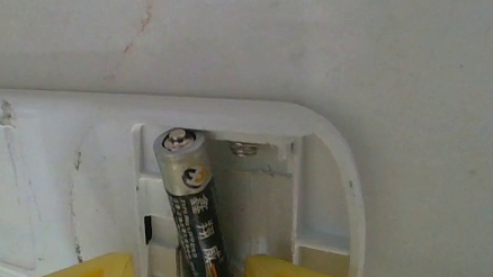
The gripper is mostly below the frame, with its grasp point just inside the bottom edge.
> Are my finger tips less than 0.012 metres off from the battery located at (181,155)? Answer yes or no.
No
